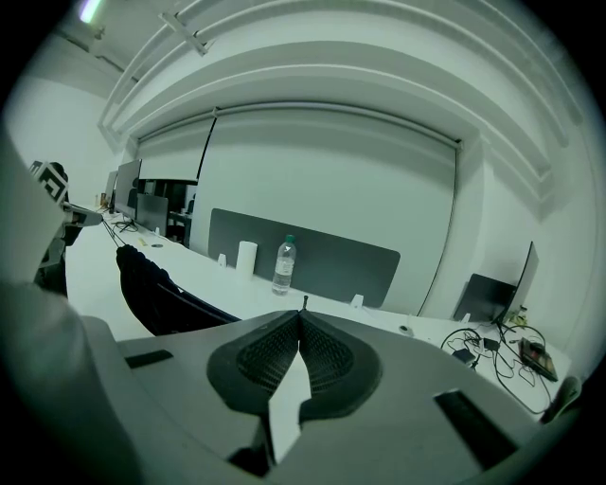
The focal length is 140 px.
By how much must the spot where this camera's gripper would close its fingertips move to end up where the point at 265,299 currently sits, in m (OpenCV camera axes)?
(-0.116, 0.150, 0.353)

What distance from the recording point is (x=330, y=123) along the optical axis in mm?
696

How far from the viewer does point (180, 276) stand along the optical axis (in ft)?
1.43

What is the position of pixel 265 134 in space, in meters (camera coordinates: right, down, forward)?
(-0.230, -0.673, 0.778)

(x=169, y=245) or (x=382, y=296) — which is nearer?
(x=382, y=296)

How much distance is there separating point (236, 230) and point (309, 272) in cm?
34.6

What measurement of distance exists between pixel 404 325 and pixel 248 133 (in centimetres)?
134.1

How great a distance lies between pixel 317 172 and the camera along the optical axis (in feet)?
2.43

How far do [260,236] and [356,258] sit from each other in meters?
0.37

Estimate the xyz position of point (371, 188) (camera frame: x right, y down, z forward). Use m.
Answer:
(0.373, -0.279, 0.692)

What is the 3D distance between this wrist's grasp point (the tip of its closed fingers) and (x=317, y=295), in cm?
46.9

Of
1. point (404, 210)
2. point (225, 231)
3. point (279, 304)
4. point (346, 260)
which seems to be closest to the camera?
point (279, 304)

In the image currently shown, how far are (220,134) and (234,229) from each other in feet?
2.87

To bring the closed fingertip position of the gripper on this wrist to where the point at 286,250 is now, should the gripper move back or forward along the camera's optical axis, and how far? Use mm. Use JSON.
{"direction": "forward", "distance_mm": 375}

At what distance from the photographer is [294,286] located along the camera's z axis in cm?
55.3

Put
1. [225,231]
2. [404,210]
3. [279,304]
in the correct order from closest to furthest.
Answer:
[279,304] → [225,231] → [404,210]

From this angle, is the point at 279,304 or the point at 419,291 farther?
the point at 419,291

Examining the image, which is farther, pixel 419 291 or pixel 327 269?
pixel 419 291

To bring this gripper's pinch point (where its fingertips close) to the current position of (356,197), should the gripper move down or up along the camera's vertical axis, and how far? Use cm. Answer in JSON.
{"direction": "up", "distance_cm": 28.0}

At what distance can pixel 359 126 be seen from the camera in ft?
2.19

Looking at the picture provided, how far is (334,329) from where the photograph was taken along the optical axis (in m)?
0.08

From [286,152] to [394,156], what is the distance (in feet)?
2.03

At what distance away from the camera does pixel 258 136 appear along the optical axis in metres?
0.79

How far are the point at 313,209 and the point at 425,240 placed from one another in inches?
26.03

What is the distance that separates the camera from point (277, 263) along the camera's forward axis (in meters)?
0.49

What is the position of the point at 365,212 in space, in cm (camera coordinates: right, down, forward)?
(33.5, -14.6, 71.1)

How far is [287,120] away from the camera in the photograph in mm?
743
